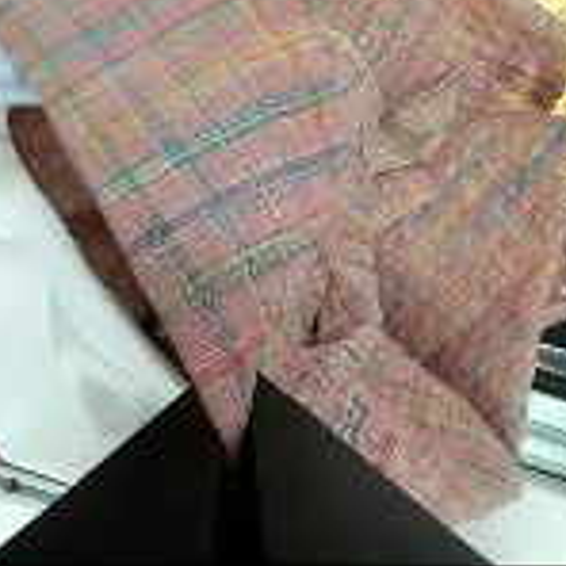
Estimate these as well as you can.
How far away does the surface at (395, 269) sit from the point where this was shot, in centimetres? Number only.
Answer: 36.5
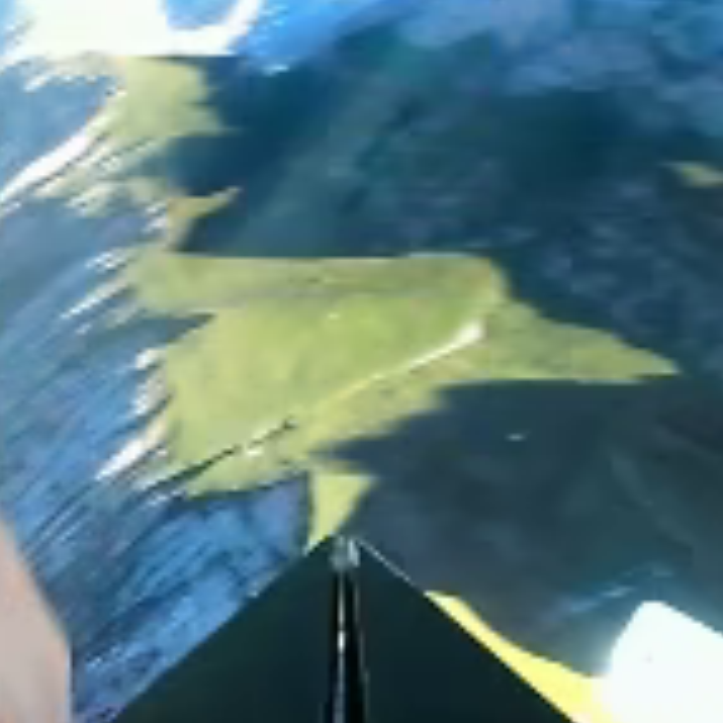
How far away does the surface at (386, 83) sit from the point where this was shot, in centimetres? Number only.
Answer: 74.6
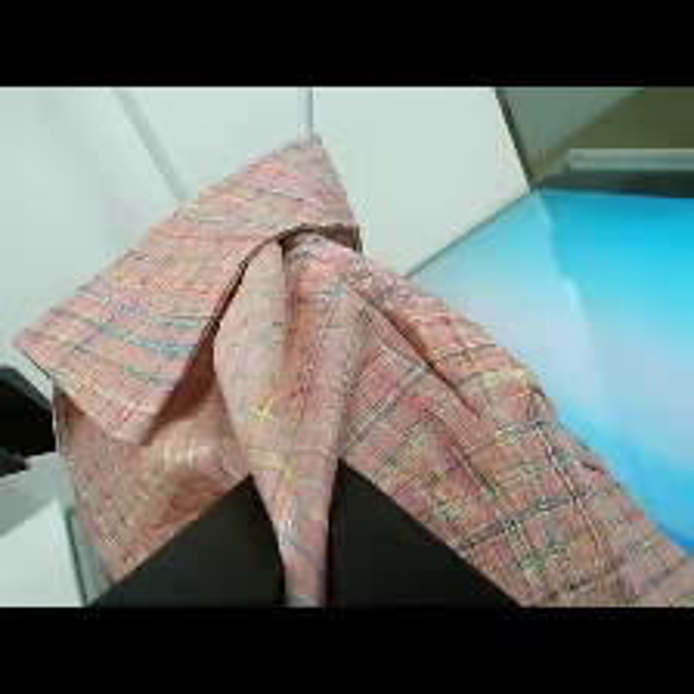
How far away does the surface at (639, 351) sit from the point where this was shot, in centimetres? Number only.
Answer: 76.1
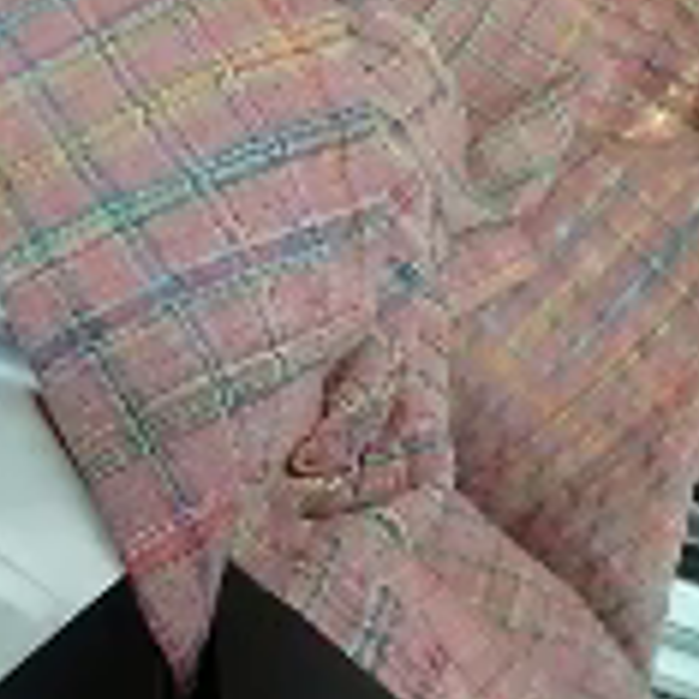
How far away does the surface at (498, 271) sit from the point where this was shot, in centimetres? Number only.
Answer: 35.5
